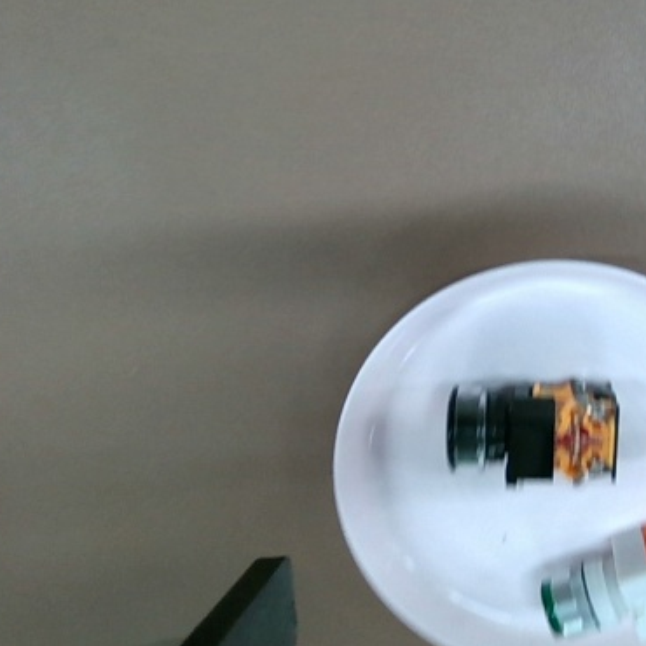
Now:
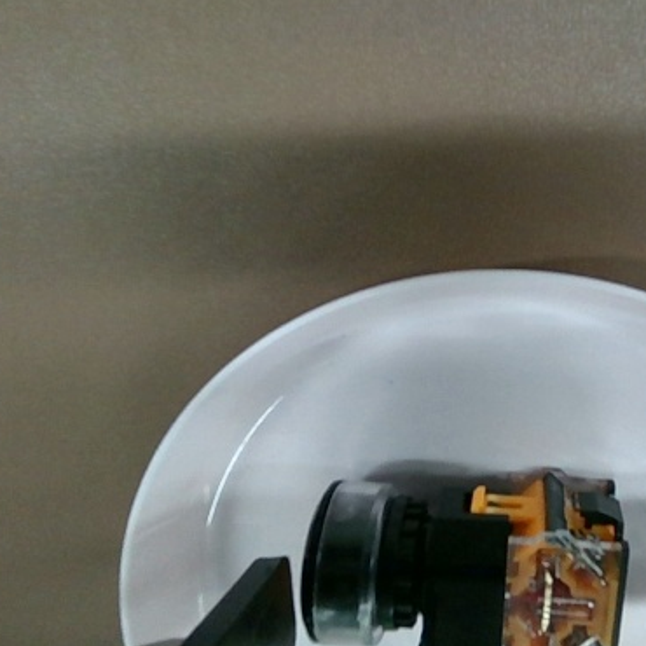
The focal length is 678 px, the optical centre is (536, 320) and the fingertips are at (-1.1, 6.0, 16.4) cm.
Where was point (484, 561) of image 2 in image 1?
[541, 416]
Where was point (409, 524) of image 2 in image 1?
[500, 404]
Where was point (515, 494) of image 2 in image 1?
[556, 387]
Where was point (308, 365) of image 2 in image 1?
[433, 325]
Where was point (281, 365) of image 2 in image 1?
[422, 323]
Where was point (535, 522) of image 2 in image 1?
[568, 398]
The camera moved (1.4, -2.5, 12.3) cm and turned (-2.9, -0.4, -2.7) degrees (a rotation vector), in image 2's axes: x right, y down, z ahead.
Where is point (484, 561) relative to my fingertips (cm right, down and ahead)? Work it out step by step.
Same point in image 1: (541, 416)
Lens distortion: small
With the camera's turn undone = (541, 416) rotated by (2.9, 0.4, 2.7) degrees = (542, 381)
Disparity in y = 381 − 561 = -180 px
Pixels from centre = 381 − 320 = 61 px
Depth = (focal length × move down − pixels from centre × move ahead) / disparity = (678 × (-2.5) − 61 × 12.3) / (-180) = (-1695 − 750.3) / (-180) = -2445.3 / (-180) = 13.6 cm
Right of the camera = (x − centre x) × depth / focal length = (484 − 536) × 13.6 / 678 = -1.0 cm
Down from the camera = (y − centre y) × depth / focal length = (561 − 320) × 13.6 / 678 = 4.8 cm
Offset = (right, down, depth) − fingertips = (-1.0, 4.8, 13.6) − (-1.1, 6.0, 16.4) = (0.1, -1.2, -2.8) cm
Between the fingers? maybe
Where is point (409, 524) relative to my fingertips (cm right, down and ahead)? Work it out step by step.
Same point in image 1: (500, 404)
Lens distortion: small
With the camera's turn undone = (500, 404) rotated by (2.9, 0.4, 2.7) degrees = (502, 368)
Disparity in y = 368 − 524 = -156 px
Pixels from centre = 368 − 320 = 48 px
Depth = (focal length × move down − pixels from centre × move ahead) / disparity = (678 × (-2.5) − 48 × 12.3) / (-156) = (-1695 − 590.4) / (-156) = -2285.4 / (-156) = 14.7 cm
Right of the camera = (x − centre x) × depth / focal length = (409 − 536) × 14.7 / 678 = -2.8 cm
Down from the camera = (y − centre y) × depth / focal length = (524 − 320) × 14.7 / 678 = 4.4 cm
Offset = (right, down, depth) − fingertips = (-2.8, 4.4, 14.7) − (-1.1, 6.0, 16.4) = (-1.7, -1.6, -1.7) cm
Between the fingers? maybe
